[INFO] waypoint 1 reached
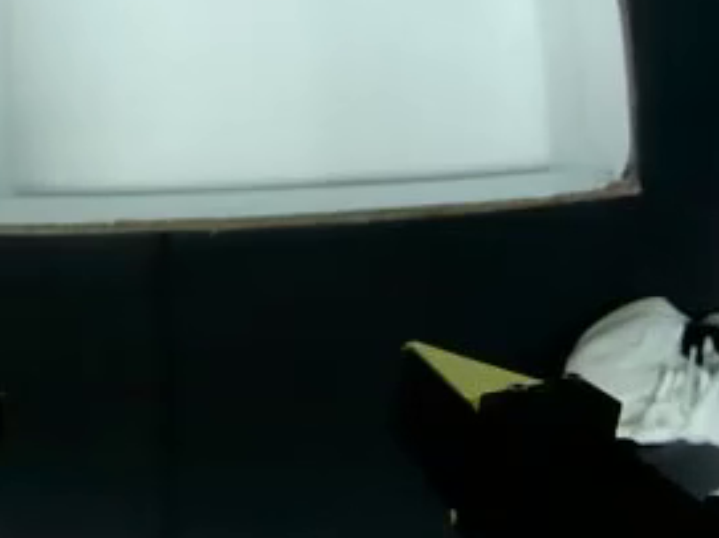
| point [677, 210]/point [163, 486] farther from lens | point [677, 210] |
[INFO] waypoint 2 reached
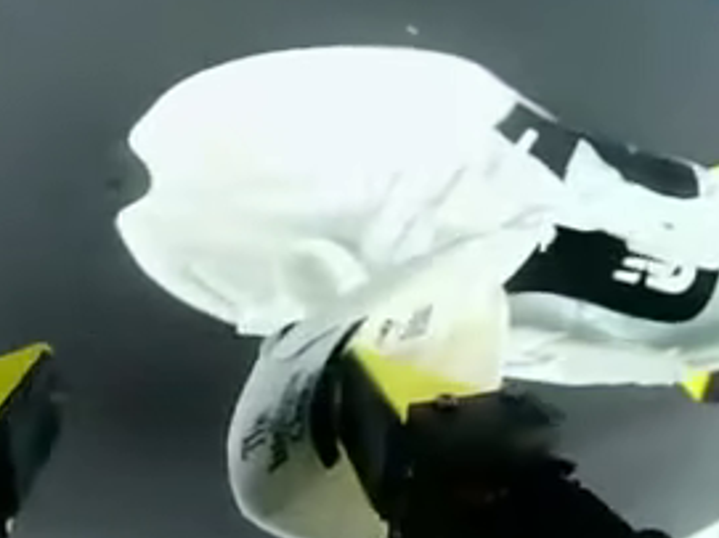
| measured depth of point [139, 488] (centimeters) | 22.3 |
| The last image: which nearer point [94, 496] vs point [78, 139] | point [78, 139] |
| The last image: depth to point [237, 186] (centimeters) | 15.8 |
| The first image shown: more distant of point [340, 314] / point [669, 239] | point [669, 239] |
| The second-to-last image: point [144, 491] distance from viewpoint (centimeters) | 37.2 |
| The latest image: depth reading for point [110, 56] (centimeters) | 18.0 |
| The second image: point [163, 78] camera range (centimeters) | 18.8 |
